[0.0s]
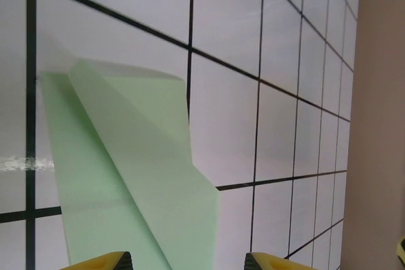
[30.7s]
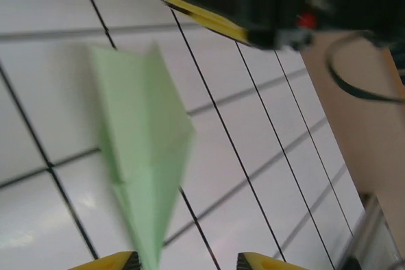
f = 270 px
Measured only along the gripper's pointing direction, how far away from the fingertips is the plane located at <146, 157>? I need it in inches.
6.2 inches
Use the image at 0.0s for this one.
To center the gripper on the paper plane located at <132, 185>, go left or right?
left
